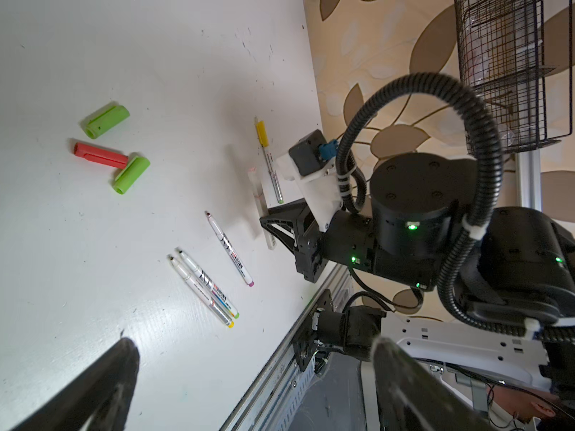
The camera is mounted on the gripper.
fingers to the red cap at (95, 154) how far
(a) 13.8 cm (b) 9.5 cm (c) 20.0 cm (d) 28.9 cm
(c) 20.0 cm
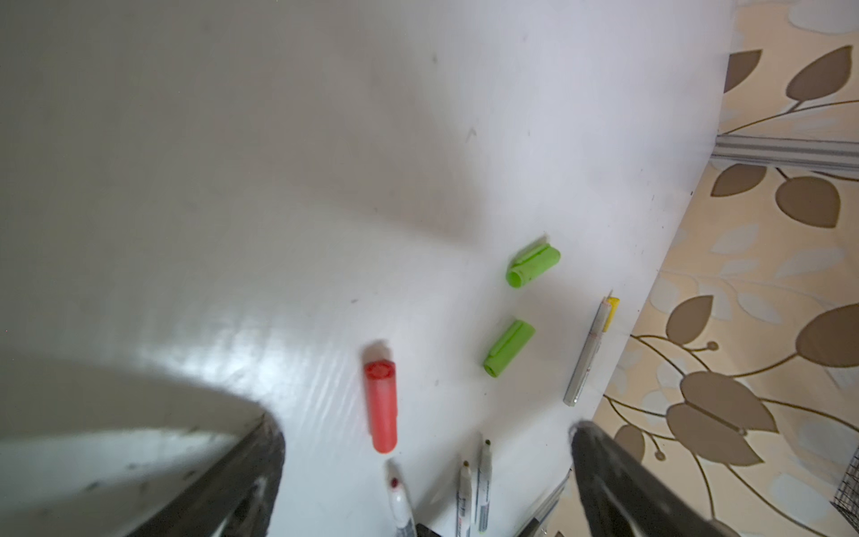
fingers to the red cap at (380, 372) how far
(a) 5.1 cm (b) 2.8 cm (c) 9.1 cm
(b) 2.8 cm
